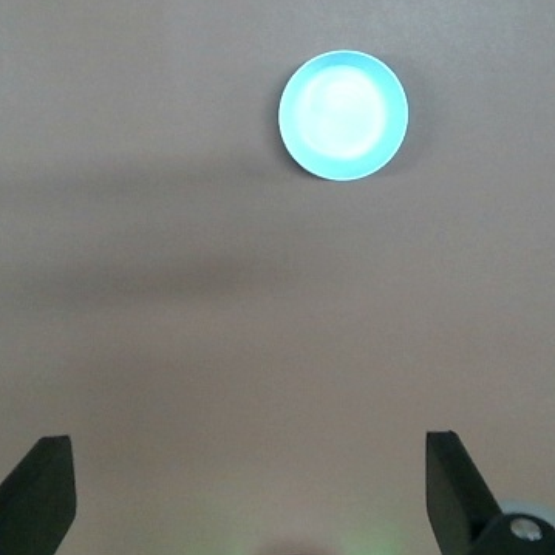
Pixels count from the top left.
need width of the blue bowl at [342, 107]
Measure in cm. 12.2 cm
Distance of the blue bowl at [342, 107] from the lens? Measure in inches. 23.2 in
